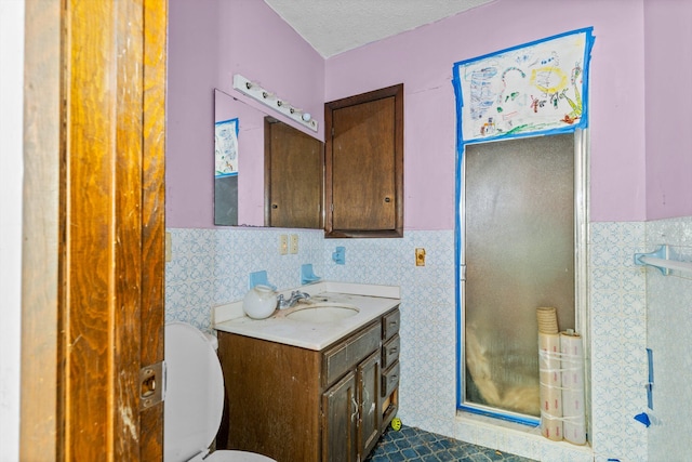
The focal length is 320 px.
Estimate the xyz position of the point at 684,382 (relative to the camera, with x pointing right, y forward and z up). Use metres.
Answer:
(1.20, 1.14, -0.53)

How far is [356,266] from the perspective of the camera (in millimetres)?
2334

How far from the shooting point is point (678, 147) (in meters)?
1.25

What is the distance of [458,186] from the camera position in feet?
6.63

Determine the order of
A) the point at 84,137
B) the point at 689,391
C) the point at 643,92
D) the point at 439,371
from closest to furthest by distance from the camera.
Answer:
1. the point at 84,137
2. the point at 689,391
3. the point at 643,92
4. the point at 439,371

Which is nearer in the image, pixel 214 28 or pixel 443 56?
pixel 214 28

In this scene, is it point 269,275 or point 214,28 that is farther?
point 269,275

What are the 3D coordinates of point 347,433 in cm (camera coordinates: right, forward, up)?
(1, 152, -95)

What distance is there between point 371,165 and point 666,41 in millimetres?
1520

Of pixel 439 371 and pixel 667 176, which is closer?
pixel 667 176

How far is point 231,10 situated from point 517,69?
1.61 meters

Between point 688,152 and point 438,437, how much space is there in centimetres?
188

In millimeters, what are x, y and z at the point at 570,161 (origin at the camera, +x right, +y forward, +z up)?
(1240, 1786, 382)

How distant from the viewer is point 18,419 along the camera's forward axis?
0.42 metres

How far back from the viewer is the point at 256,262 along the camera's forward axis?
184 cm

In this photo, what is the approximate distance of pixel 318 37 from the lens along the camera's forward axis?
225 centimetres

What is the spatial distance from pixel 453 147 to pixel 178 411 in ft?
6.32

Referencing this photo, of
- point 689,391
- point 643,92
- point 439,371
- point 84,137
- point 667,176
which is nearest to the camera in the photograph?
point 84,137

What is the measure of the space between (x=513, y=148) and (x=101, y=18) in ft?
6.53

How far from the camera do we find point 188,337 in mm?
1228

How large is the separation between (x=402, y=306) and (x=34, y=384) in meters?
1.94

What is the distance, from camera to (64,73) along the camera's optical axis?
403 mm

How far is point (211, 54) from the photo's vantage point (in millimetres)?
1575
